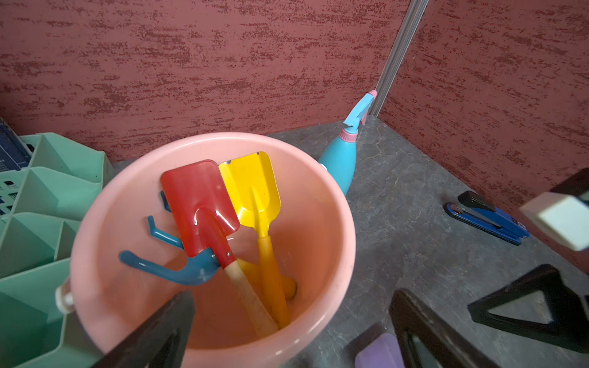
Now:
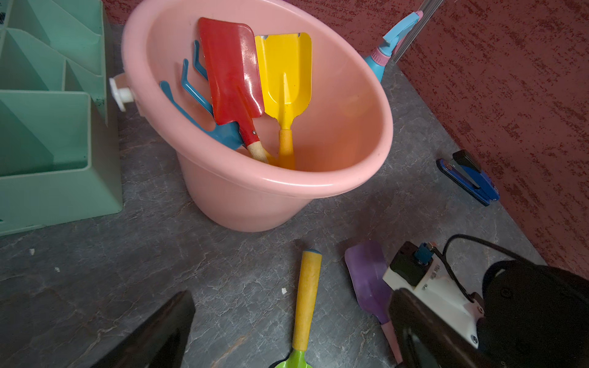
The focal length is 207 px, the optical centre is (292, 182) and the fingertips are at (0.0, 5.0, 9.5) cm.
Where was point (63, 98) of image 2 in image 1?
[54, 268]
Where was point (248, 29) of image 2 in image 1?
[210, 163]
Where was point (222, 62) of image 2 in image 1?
[188, 200]
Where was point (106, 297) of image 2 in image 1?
out of view
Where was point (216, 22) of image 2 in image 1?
[179, 169]
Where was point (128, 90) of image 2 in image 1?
[71, 294]
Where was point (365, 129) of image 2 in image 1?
[332, 224]
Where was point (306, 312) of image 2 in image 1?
out of view
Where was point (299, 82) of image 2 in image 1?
[267, 190]
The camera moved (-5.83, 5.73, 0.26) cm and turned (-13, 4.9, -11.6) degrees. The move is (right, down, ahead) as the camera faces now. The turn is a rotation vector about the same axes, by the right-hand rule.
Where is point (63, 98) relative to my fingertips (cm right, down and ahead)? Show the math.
In image 1: (54, 268)
Lens distortion: small, but non-square pixels can throw off triangulation
Estimated depth ≈ 19.4 cm
Right of the camera ≈ -21.5 cm
Down from the camera ≈ -7.4 cm
From the fingertips = (right, down, depth) − fingertips = (-21.5, -7.4, 19.4) − (0.0, 5.0, 9.5) = (-21.5, -12.4, 9.9) cm
Would the fingertips close on that exact spot? no
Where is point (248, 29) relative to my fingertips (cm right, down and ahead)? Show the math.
In image 1: (210, 163)
Lens distortion: small, but non-square pixels can throw off triangulation
Estimated depth ≈ 22.1 cm
Right of the camera ≈ -4.7 cm
Down from the camera ≈ -15.3 cm
From the fingertips = (right, down, depth) − fingertips = (-4.7, -15.3, 22.1) − (0.0, 5.0, 9.5) = (-4.7, -20.3, 12.6) cm
Would the fingertips close on that exact spot? no
